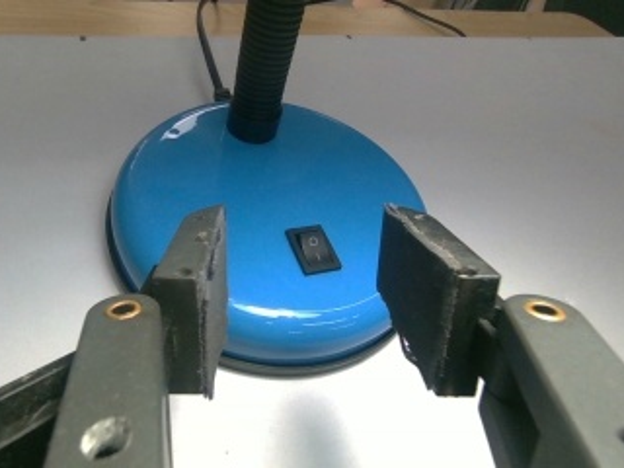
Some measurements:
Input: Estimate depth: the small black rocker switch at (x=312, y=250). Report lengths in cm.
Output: Roughly 15.9 cm from the viewpoint.
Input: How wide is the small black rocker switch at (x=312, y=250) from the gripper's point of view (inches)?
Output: My estimate is 0.6 in.
